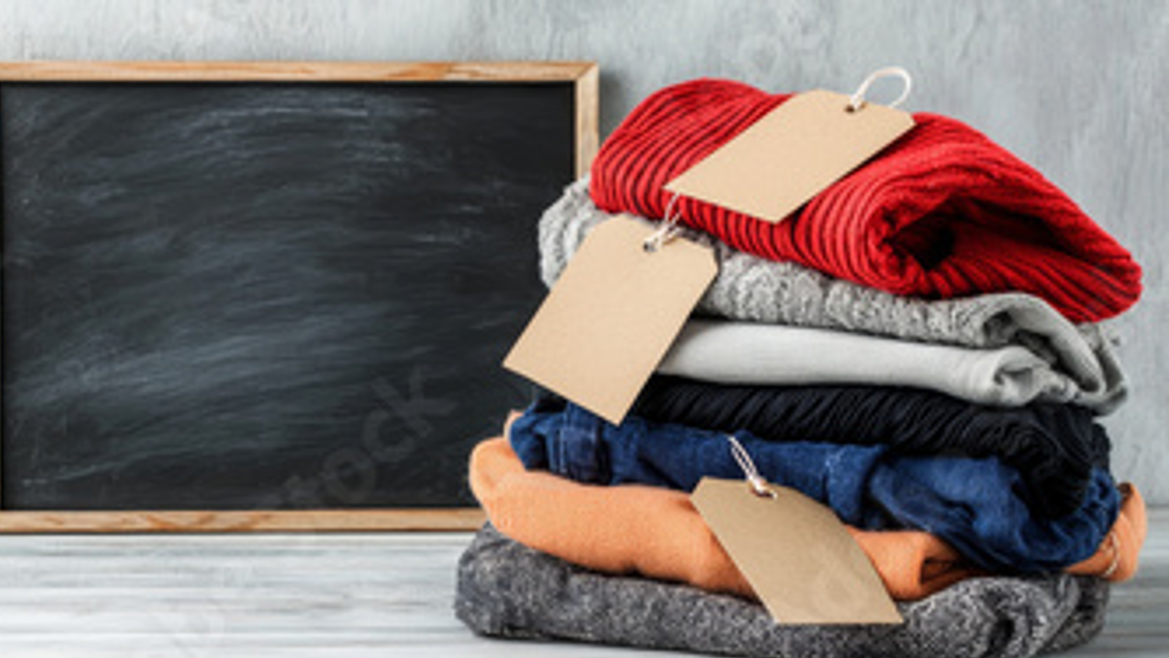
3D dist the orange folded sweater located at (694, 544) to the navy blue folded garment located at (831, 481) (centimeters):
7
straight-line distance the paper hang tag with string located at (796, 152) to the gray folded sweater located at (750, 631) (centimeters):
24
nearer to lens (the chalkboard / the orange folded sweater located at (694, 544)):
orange folded sweater
